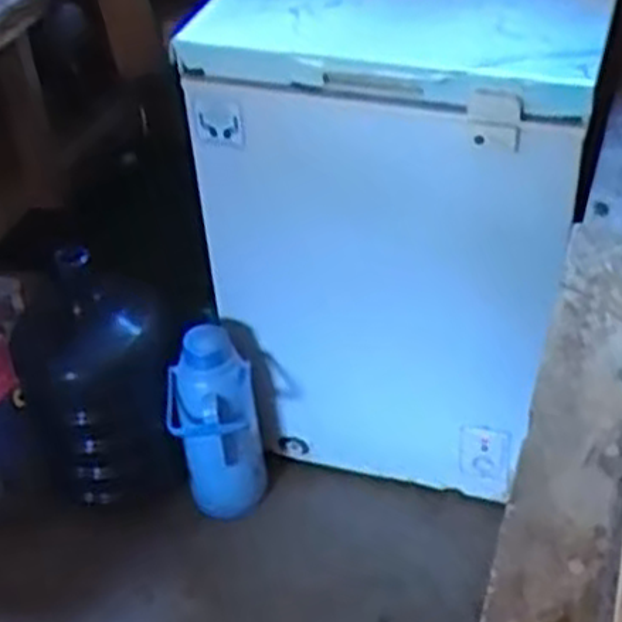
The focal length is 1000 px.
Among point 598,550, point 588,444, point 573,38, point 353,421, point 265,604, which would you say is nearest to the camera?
point 598,550

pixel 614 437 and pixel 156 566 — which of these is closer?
pixel 614 437

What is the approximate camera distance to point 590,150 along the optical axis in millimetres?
1267

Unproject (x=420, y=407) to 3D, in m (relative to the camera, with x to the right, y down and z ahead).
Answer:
(0.197, 0.173, 1.802)

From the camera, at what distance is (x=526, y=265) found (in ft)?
5.13

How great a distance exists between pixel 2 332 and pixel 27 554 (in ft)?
1.28

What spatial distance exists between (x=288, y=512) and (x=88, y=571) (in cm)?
36.0

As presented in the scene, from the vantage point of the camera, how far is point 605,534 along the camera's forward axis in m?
0.70

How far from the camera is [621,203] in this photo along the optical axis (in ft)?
3.97

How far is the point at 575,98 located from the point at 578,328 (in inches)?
19.42

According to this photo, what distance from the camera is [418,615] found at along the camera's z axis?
5.372 ft

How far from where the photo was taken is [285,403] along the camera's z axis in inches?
73.51

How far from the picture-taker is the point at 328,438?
1878 millimetres

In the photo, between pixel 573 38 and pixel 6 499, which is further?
pixel 6 499

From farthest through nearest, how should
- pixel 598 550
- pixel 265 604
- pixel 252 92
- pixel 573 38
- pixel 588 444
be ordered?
1. pixel 265 604
2. pixel 252 92
3. pixel 573 38
4. pixel 588 444
5. pixel 598 550

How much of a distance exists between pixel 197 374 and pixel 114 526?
13.75 inches

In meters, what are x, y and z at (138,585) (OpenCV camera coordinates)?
(-0.295, 0.470, 1.753)

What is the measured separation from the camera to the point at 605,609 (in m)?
0.65

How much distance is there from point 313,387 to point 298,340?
0.321ft

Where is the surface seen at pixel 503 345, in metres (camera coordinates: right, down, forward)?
(0.326, 0.057, 1.681)

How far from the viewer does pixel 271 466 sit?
193.7cm

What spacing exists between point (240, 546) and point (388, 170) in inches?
28.14

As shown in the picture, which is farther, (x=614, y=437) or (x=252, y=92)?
(x=252, y=92)
